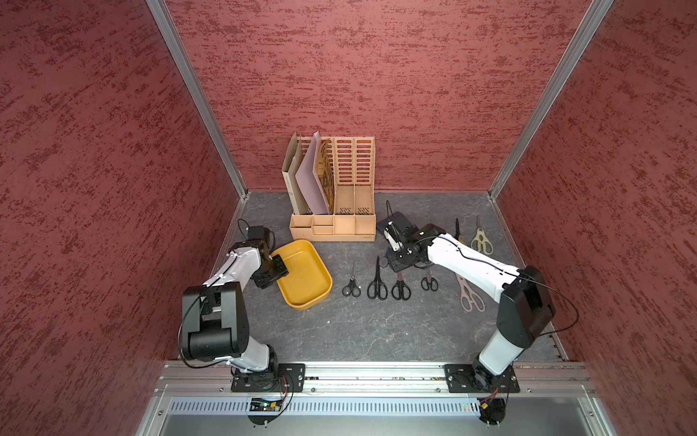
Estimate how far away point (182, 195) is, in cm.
84.7
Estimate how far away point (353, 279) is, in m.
0.952
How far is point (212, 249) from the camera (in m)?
1.029
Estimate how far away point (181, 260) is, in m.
0.842
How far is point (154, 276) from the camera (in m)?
0.731
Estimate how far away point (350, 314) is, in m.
0.875
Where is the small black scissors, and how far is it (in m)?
(351, 289), 0.929 m
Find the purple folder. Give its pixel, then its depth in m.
(305, 176), 0.957 m
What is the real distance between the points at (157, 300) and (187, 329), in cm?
40.3
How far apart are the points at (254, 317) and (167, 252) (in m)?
0.330
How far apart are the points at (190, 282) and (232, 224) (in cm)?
34.0
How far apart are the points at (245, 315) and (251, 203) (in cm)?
80.0
